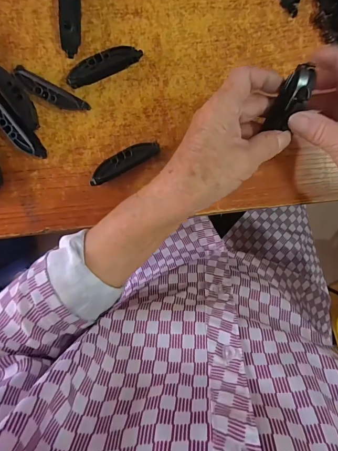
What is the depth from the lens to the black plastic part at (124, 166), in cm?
32.1
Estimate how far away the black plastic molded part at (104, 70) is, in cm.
31.2
